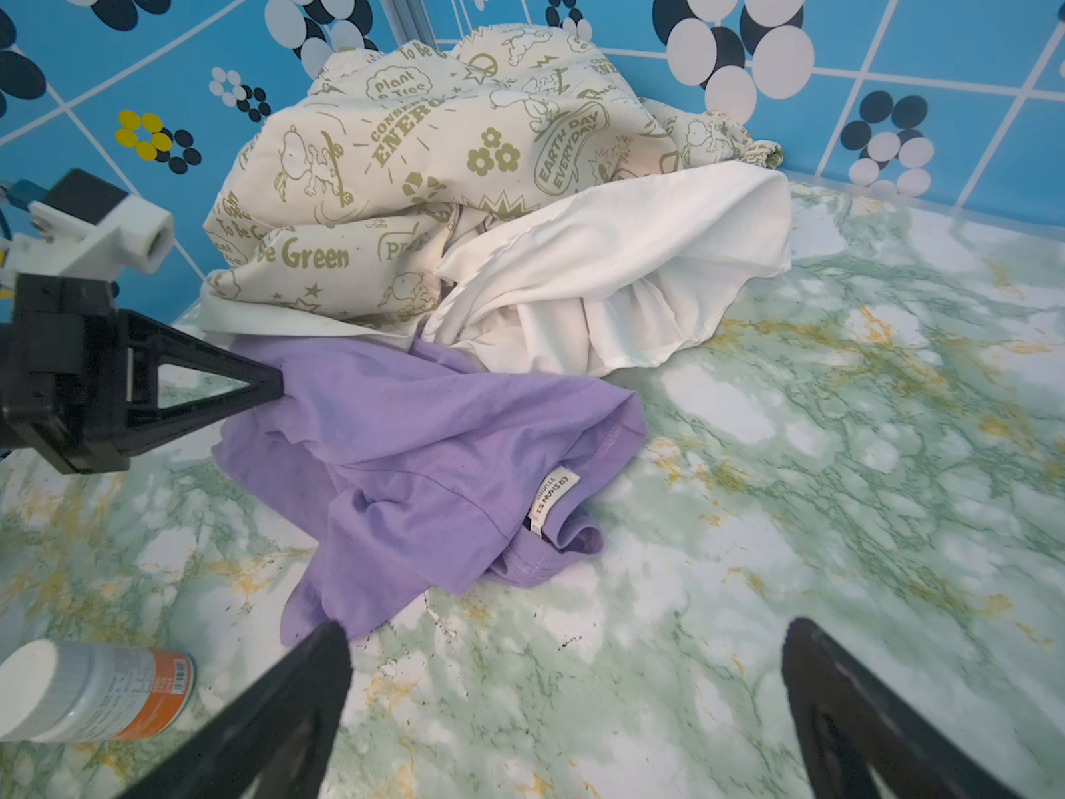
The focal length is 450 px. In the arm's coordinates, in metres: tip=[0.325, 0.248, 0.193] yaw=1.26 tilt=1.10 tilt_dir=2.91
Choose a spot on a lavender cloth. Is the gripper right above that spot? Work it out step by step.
Lavender cloth: pixel (401, 453)
Going straight down, the gripper lands at: (613, 697)
Error right in the picture ≈ -0.122 m
Error up in the picture ≈ 0.124 m
Picture right, in the arm's axes = (cos(yaw), sin(yaw)) = (cos(1.26), sin(1.26)) = (0.306, 0.952)
Picture up, in the arm's axes = (-sin(yaw), cos(yaw)) = (-0.952, 0.306)
Move = error right · picture right + error up · picture up = -0.122 · (0.306, 0.952) + 0.124 · (-0.952, 0.306) = (-0.155, -0.078) m
Target = tip + move = (0.325, 0.248) + (-0.155, -0.078) = (0.170, 0.170) m
Length of the move = √((-0.155)² + (-0.078)²) = 0.174 m
Lined up (within 0.02 m)? 0.174 ≥ 0.02, so no
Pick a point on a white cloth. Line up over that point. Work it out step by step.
White cloth: pixel (605, 281)
Going straight down, the gripper lands at: (613, 697)
Error right in the picture ≈ 0.018 m
Error up in the picture ≈ 0.221 m
Picture right, in the arm's axes = (cos(yaw), sin(yaw)) = (cos(1.26), sin(1.26)) = (0.306, 0.952)
Picture up, in the arm's axes = (-sin(yaw), cos(yaw)) = (-0.952, 0.306)
Move = error right · picture right + error up · picture up = 0.018 · (0.306, 0.952) + 0.221 · (-0.952, 0.306) = (-0.205, 0.085) m
Target = tip + move = (0.325, 0.248) + (-0.205, 0.085) = (0.120, 0.333) m
Length of the move = √((-0.205)² + 0.085²) = 0.222 m
Lined up already (within 0.02 m)? 0.222 ≥ 0.02, so no
